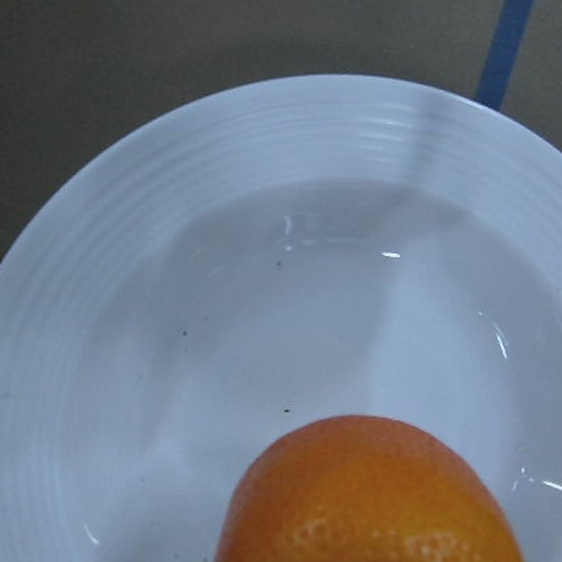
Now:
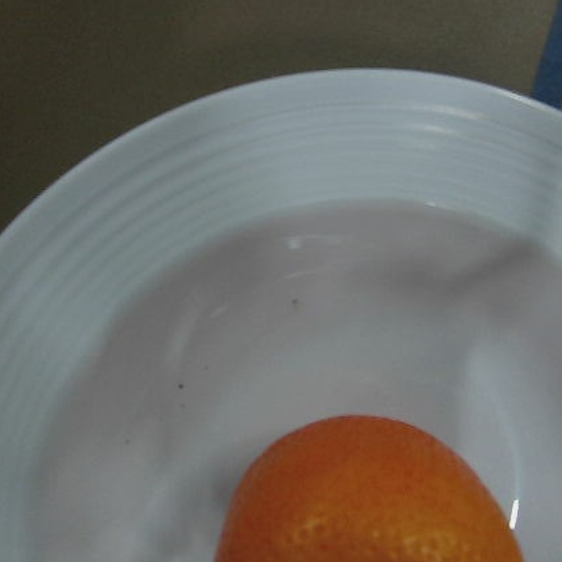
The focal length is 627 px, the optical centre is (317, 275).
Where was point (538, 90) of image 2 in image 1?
[482, 89]
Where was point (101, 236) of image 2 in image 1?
[123, 208]
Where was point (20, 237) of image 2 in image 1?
[59, 208]
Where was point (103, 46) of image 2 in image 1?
[117, 49]
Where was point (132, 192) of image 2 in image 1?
[149, 172]
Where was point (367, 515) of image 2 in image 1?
moved
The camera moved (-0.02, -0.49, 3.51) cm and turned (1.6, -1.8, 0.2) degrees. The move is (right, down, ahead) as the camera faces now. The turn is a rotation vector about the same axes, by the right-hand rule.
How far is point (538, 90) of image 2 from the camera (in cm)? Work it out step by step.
Same point in image 1: (482, 89)
Lens distortion: small
Without the rotation = (482, 89) rotated by (-1.6, 1.8, -0.2) degrees = (501, 106)
Shift in x = 501 - 538 = -37 px
Pixels from centre = 501 - 317 = 184 px
Depth = (focal length · move right - pixels from centre · move ahead) / shift = (627 · (-0.02) - 184 · 3.51) / (-37) = (-12.54 - 645.84) / (-37) = -658.38 / (-37) = 17.8 cm
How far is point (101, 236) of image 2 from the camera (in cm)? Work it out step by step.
Same point in image 1: (123, 208)
Lens distortion: small
Without the rotation = (123, 208) rotated by (-1.6, 1.8, -0.2) degrees = (145, 227)
Shift in x = 145 - 101 = 44 px
Pixels from centre = 145 - 317 = -172 px
Depth = (focal length · move right - pixels from centre · move ahead) / shift = (627 · (-0.02) - (-172) · 3.51) / 44 = (-12.54 - (-603.72)) / 44 = 591.18 / 44 = 13.4 cm
